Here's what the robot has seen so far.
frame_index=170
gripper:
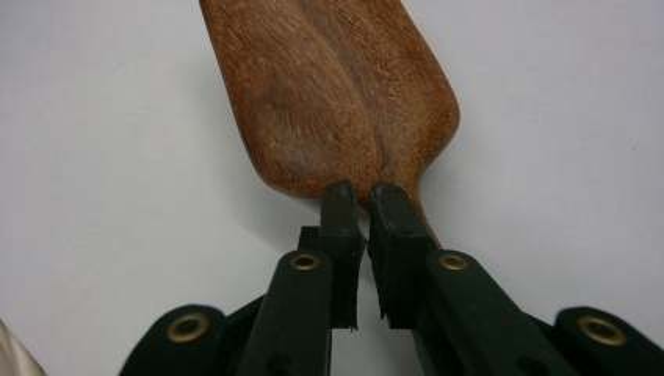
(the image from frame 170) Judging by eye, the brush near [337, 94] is 11.8 cm from the camera.
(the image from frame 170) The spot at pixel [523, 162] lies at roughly 14.9 cm from the camera.
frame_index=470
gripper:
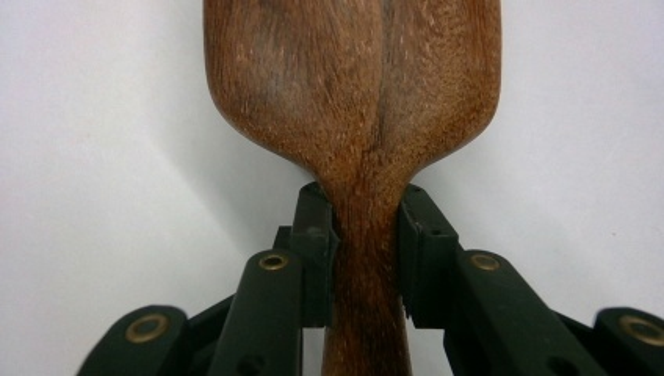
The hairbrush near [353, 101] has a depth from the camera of 7.0 cm.
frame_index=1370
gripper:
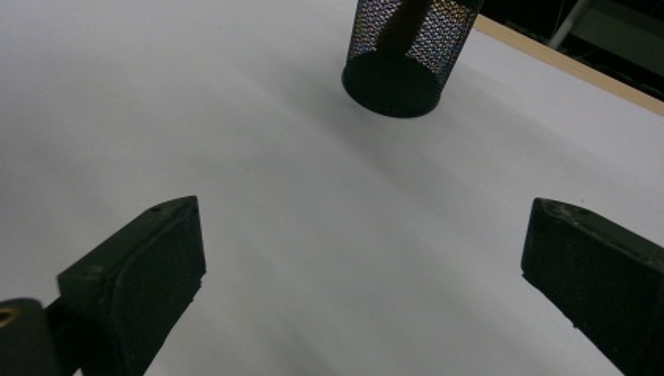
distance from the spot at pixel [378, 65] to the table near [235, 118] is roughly 10.6 cm
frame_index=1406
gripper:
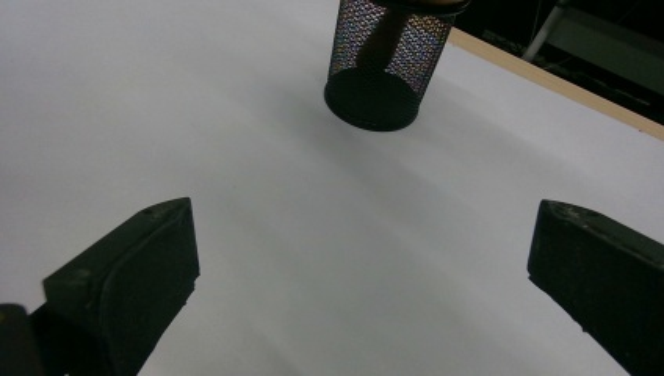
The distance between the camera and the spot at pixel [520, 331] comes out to 18.2 cm.
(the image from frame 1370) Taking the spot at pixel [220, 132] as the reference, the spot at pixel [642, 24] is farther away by 97.6 cm.
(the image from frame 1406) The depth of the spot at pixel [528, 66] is 42.8 cm.
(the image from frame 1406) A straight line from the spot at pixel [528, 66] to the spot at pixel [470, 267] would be 34.4 cm long.
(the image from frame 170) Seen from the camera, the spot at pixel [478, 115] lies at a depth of 16.2 cm.
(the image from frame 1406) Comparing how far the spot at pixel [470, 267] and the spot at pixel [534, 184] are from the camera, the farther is the spot at pixel [534, 184].
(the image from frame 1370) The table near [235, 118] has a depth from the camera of 23.8 cm.
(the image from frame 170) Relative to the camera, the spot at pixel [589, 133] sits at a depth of 15.3 cm.
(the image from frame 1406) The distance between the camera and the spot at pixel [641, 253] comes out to 6.4 cm.
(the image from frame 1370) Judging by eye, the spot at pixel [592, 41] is 132.5 cm from the camera.
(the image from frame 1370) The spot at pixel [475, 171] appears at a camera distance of 23.7 cm.
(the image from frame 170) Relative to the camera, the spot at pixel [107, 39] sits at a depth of 21.3 cm.
